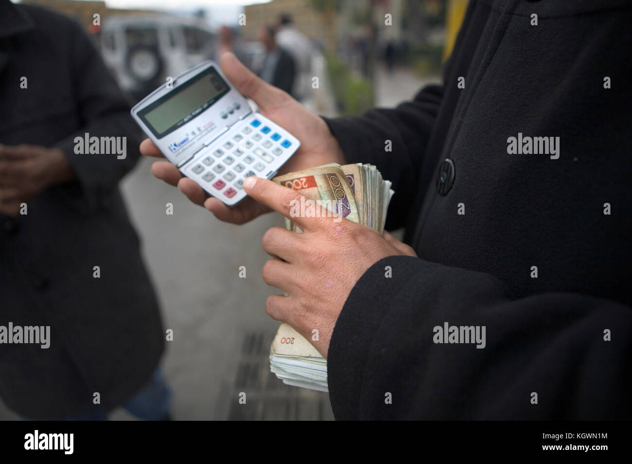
The direct distance between the calculator keypad located at (x=242, y=151) and the calculator located at (x=212, y=132) works out to 26mm.
The direct distance between the point at (x=200, y=100) and the point at (x=321, y=236) works out to 153mm.
The direct distance between the point at (x=480, y=193) and the point at (x=603, y=190) works out to 51mm.
